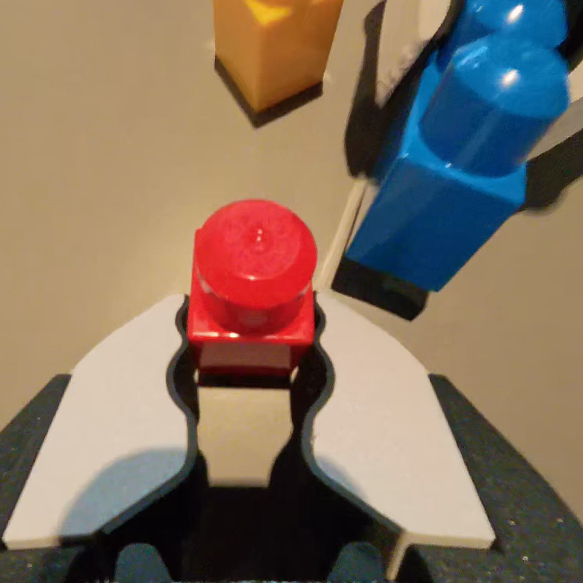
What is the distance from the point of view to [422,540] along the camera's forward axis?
61 millimetres

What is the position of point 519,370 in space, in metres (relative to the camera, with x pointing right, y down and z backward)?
(0.079, 0.029, -0.153)

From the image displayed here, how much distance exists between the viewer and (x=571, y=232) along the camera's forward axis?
0.173 metres

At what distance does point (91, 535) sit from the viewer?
5.6cm

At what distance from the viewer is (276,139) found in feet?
0.548

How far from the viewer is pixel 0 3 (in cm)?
16.7

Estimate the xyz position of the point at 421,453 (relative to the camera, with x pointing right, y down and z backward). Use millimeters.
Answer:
(23, 30, -76)

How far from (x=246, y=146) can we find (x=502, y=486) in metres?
0.138

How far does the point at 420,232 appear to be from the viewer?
4.79 inches

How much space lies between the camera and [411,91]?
0.139m

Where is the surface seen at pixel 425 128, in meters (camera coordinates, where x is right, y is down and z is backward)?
(0.031, -0.038, -0.108)

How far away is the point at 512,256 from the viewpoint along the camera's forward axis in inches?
6.55

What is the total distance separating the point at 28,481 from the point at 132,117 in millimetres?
138

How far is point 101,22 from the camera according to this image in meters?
0.171
